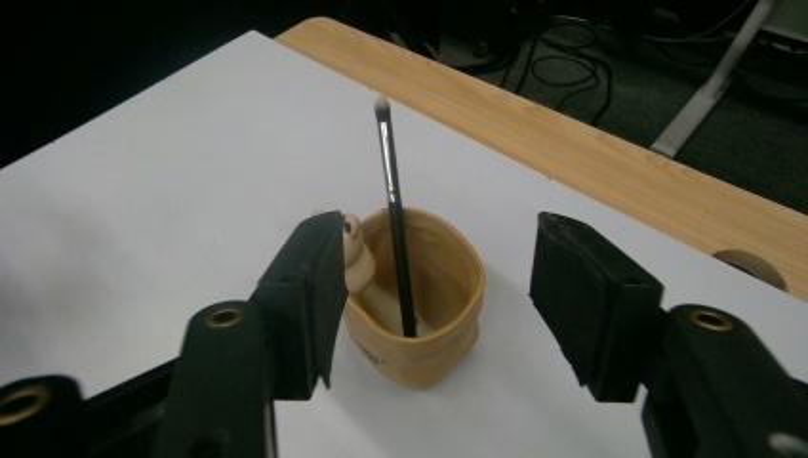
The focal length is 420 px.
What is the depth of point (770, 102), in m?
1.356
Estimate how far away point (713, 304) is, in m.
0.255
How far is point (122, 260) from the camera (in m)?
0.313
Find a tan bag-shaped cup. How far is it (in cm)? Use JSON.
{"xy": [414, 359], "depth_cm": 19.3}
